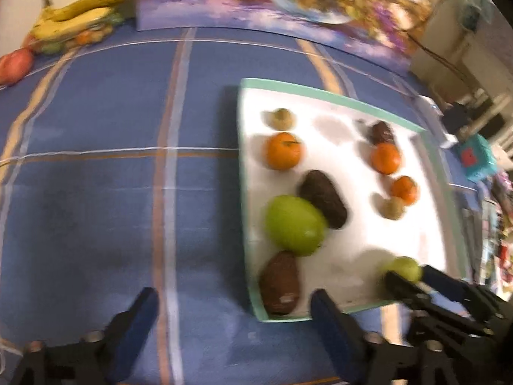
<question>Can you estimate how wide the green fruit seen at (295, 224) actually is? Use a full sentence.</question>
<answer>The width across the green fruit seen at (295, 224) works out to 4.6 centimeters.</answer>
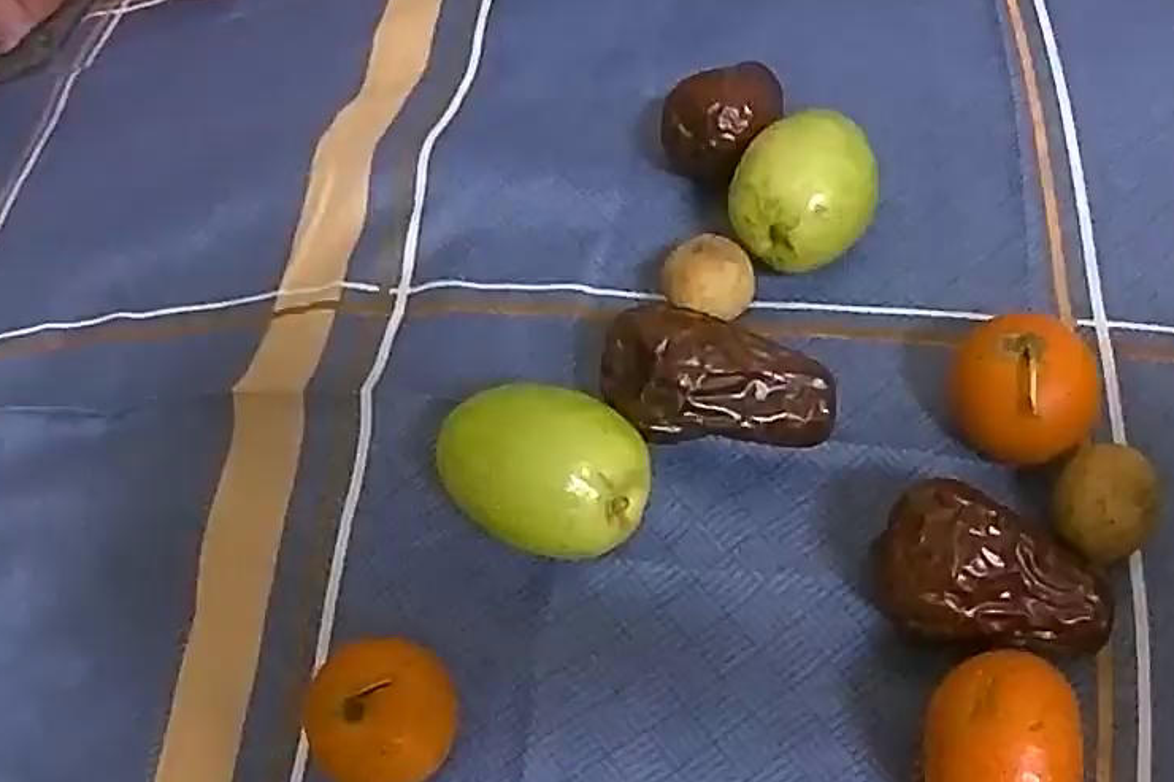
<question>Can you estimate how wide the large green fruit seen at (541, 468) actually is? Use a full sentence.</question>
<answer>The width across the large green fruit seen at (541, 468) works out to 5.0 centimeters.</answer>
